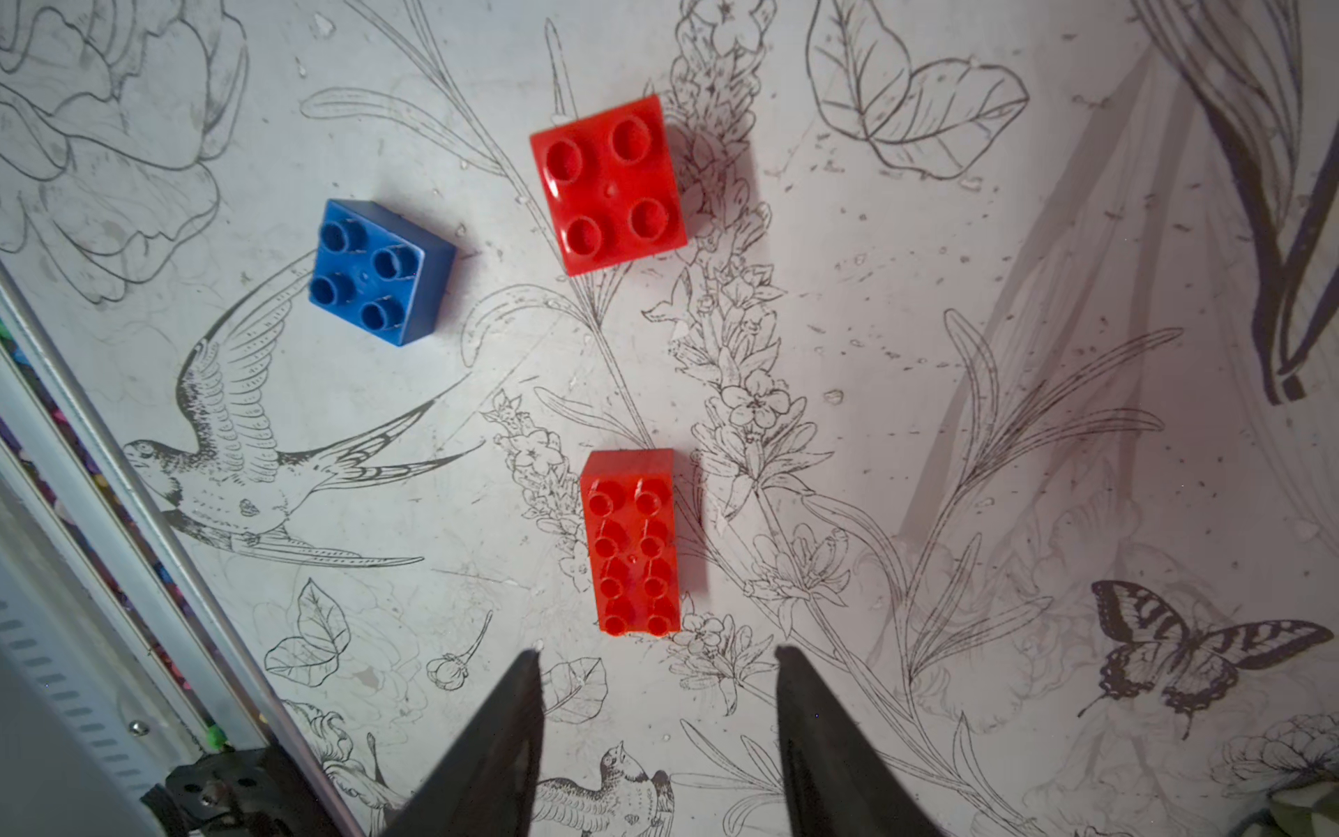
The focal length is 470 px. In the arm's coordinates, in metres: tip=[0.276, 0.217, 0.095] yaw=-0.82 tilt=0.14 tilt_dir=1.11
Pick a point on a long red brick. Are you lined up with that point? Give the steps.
Long red brick: pixel (632, 542)
Going straight down, the gripper lands at: (671, 498)
Error right in the image ≈ -0.014 m
Error up in the image ≈ -0.017 m
Image right, in the arm's axes = (cos(yaw), sin(yaw)) = (cos(-0.82), sin(-0.82)) = (0.682, -0.731)
Image up, in the arm's axes = (-sin(yaw), cos(yaw)) = (0.731, 0.682)
Move = error right · image right + error up · image up = -0.014 · (0.682, -0.731) + (-0.017) · (0.731, 0.682) = (-0.022, -0.001) m
Goal = tip + move = (0.276, 0.217) + (-0.022, -0.001) = (0.254, 0.216) m
Length of the move = √((-0.022)² + (-0.001)²) = 0.022 m
Lined up (within 0.02 m)? 0.022 ≥ 0.02, so no
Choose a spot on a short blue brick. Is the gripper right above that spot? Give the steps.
Short blue brick: pixel (378, 273)
Going straight down, the gripper lands at: (671, 498)
Error right in the image ≈ -0.087 m
Error up in the image ≈ 0.069 m
Image right, in the arm's axes = (cos(yaw), sin(yaw)) = (cos(-0.82), sin(-0.82)) = (0.682, -0.731)
Image up, in the arm's axes = (-sin(yaw), cos(yaw)) = (0.731, 0.682)
Move = error right · image right + error up · image up = -0.087 · (0.682, -0.731) + 0.069 · (0.731, 0.682) = (-0.009, 0.111) m
Goal = tip + move = (0.276, 0.217) + (-0.009, 0.111) = (0.267, 0.328) m
Length of the move = √((-0.009)² + 0.111²) = 0.111 m
Lined up (within 0.02 m)? 0.111 ≥ 0.02, so no
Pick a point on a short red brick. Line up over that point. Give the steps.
Short red brick: pixel (608, 186)
Going straight down, the gripper lands at: (671, 498)
Error right in the image ≈ -0.015 m
Error up in the image ≈ 0.089 m
Image right, in the arm's axes = (cos(yaw), sin(yaw)) = (cos(-0.82), sin(-0.82)) = (0.682, -0.731)
Image up, in the arm's axes = (-sin(yaw), cos(yaw)) = (0.731, 0.682)
Move = error right · image right + error up · image up = -0.015 · (0.682, -0.731) + 0.089 · (0.731, 0.682) = (0.055, 0.072) m
Goal = tip + move = (0.276, 0.217) + (0.055, 0.072) = (0.331, 0.289) m
Length of the move = √(0.055² + 0.072²) = 0.091 m
Lined up already (within 0.02 m)? 0.091 ≥ 0.02, so no
